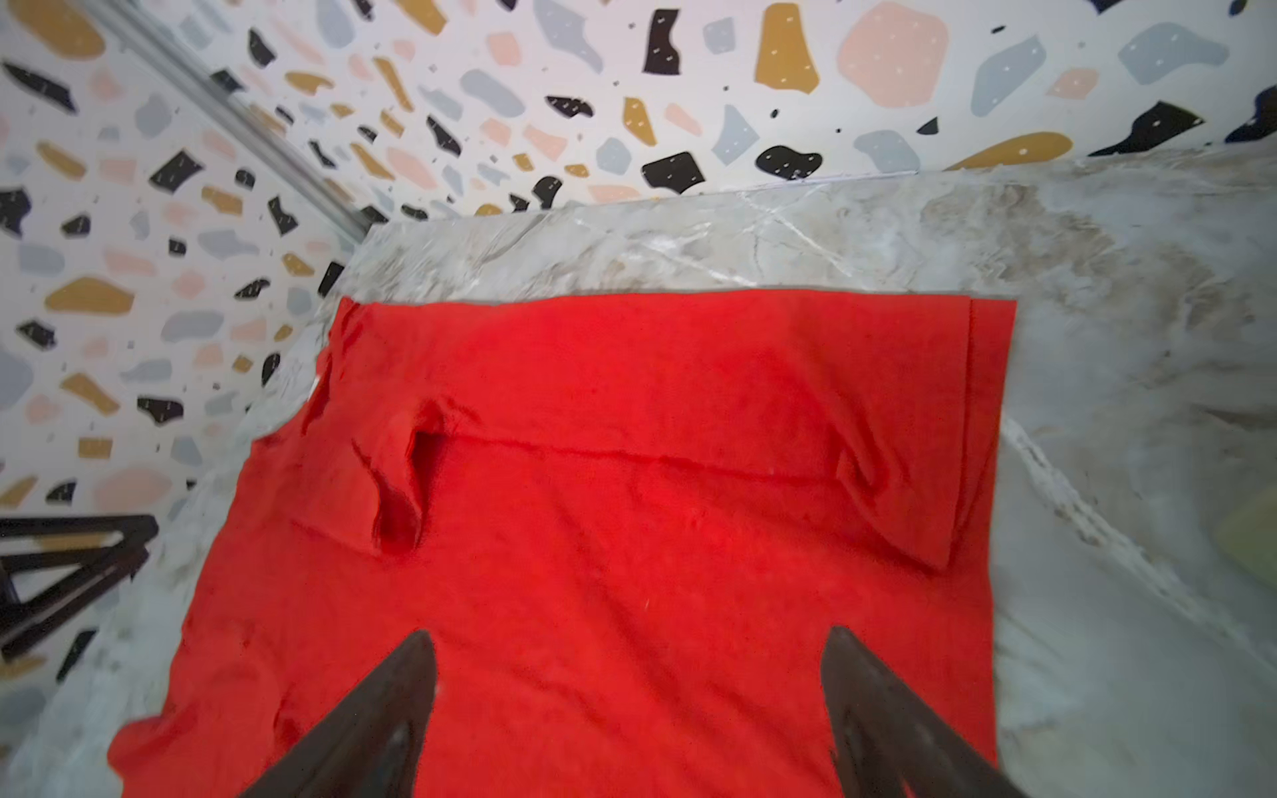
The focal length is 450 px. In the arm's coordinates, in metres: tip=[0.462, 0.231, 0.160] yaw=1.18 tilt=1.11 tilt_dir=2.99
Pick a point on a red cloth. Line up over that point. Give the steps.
Red cloth: pixel (618, 489)
Spot straight below the gripper: (757, 681)
Error right in the image: about -0.068 m
Error up in the image: about 0.096 m
Image right, in the arm's axes = (cos(yaw), sin(yaw)) = (cos(1.18), sin(1.18)) = (0.381, 0.925)
Image up, in the arm's axes = (-sin(yaw), cos(yaw)) = (-0.925, 0.381)
Move = error right * image right + error up * image up = -0.068 * (0.381, 0.925) + 0.096 * (-0.925, 0.381) = (-0.115, -0.026) m
New position = tip + move = (0.462, 0.231) + (-0.115, -0.026) = (0.347, 0.205) m
Distance to move = sqrt((-0.115)^2 + (-0.026)^2) = 0.118 m
Lined up before moving (within 0.02 m)? 0.118 >= 0.02, so no
